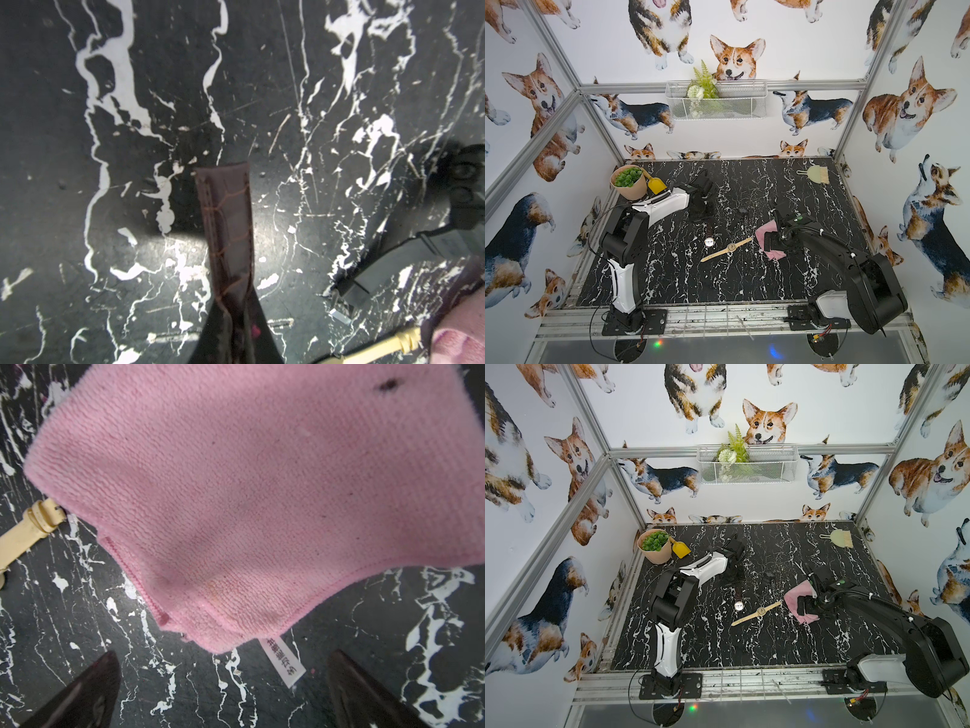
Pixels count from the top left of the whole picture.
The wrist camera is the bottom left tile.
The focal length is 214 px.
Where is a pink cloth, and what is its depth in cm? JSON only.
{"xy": [259, 478], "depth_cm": 10.1}
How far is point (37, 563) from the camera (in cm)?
15.0
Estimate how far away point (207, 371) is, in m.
0.083
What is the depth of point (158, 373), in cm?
8.2
